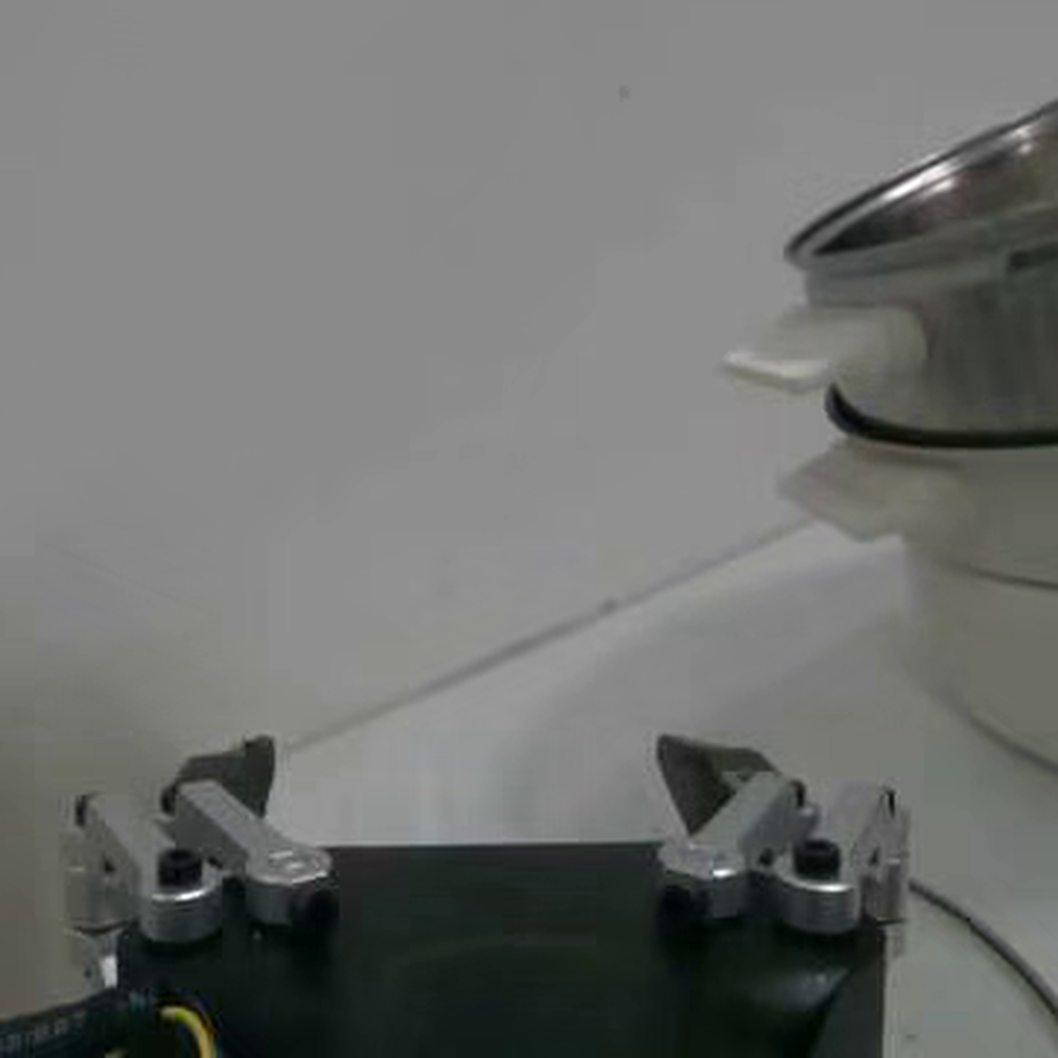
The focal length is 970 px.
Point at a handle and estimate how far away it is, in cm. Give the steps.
Location: (828, 346)
Edge pixels: (726, 367), (920, 324)
Size in the image = √((920 - 726)² + (367 - 324)²) = 199 px
Real size ≈ 7.0 cm
Distance = focal length × real size / size in the image = 970 × 7.0 / 199 = 34.1 cm
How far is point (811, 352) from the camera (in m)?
0.33
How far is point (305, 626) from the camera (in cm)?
69.4
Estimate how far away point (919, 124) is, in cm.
63.0
